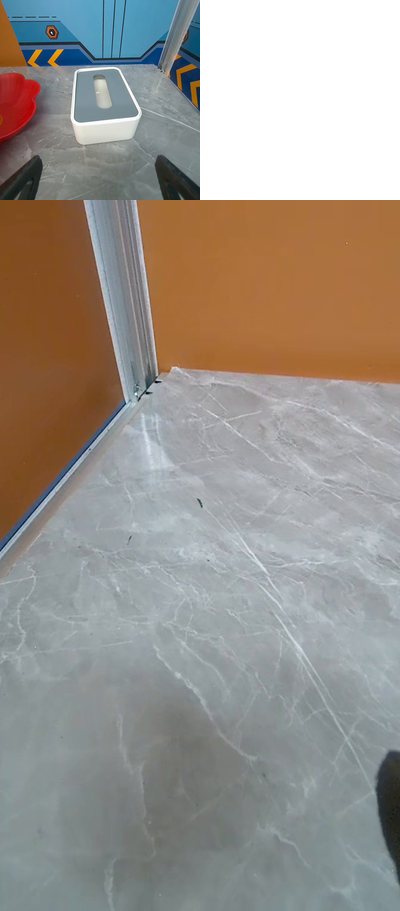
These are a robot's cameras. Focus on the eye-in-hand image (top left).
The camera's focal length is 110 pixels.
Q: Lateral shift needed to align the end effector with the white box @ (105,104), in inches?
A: Right: 0.5 inches.
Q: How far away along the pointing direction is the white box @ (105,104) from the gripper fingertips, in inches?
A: Approx. 5.1 inches.
